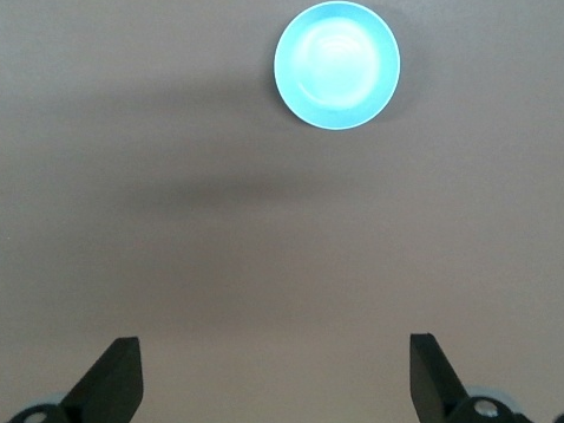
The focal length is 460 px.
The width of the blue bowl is 12.5 centimetres.
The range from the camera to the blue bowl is 47.5 centimetres.
